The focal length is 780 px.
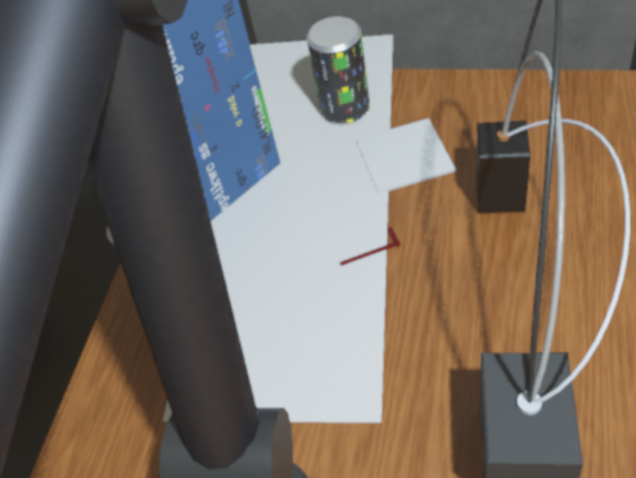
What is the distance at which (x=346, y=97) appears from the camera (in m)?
0.96

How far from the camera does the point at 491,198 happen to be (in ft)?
2.80

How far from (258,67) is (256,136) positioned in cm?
22.4

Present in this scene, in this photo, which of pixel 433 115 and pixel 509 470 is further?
pixel 433 115

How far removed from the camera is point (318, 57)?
92.4 centimetres

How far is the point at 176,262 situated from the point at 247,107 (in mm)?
463

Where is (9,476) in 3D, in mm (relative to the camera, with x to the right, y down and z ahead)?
(-604, 465, 1533)

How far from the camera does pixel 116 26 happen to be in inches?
13.87

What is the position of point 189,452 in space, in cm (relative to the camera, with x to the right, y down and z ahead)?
(-9.1, 15.2, 55.3)

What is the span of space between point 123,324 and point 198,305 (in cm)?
41.6

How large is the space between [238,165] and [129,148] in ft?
1.70

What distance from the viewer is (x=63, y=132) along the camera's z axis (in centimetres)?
32.4

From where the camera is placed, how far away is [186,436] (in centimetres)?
53.8

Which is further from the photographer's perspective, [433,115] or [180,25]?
[433,115]

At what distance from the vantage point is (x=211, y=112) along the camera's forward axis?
33.15 inches

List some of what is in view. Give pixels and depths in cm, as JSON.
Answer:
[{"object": "can", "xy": [339, 70], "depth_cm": 93.1}, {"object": "hex key", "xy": [374, 251], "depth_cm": 86.0}, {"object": "tile", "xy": [405, 156], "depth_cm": 94.6}]

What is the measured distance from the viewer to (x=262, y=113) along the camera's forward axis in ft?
2.96
